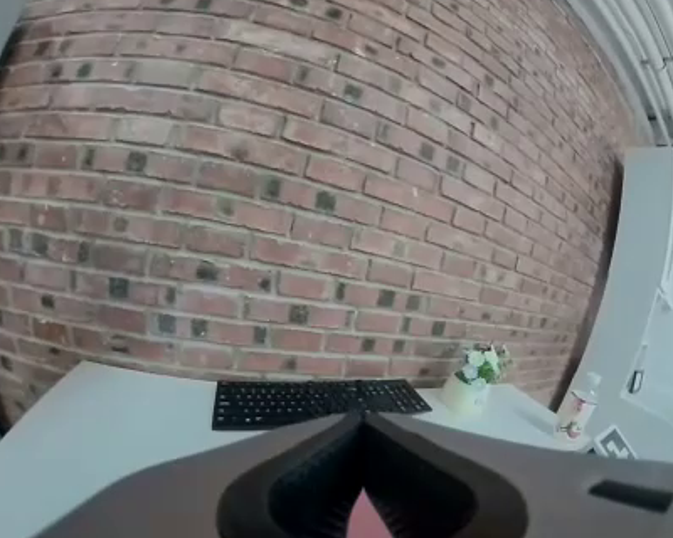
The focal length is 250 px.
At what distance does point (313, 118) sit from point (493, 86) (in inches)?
21.01

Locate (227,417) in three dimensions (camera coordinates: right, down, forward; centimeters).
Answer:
(-18.4, 24.1, 36.5)

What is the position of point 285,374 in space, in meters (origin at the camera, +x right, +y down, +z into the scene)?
(-0.117, 0.231, 0.532)

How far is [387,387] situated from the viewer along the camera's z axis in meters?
0.547

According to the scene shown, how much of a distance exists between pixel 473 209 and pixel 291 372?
60.2 centimetres

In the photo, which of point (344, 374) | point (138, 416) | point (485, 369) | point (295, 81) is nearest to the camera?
point (138, 416)

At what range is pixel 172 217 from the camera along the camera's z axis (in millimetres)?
426

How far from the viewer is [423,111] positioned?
20.44 inches

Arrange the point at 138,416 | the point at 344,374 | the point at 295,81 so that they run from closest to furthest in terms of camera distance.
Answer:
1. the point at 138,416
2. the point at 295,81
3. the point at 344,374

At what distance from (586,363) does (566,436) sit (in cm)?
76.9

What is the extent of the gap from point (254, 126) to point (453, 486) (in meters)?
0.538

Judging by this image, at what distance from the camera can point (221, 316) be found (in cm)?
47.7

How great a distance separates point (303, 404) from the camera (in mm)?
437

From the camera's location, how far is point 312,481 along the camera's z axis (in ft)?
0.213

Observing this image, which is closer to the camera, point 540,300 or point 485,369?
point 485,369

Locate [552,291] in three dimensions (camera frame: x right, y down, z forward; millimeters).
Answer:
(821, 71, 770)

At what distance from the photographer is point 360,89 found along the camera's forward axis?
47.6 cm

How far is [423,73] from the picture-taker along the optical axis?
0.503 metres

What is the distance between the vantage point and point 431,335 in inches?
24.62

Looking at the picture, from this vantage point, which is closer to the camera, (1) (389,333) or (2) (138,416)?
(2) (138,416)

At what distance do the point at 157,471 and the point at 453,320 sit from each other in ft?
2.298

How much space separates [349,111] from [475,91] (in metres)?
0.372
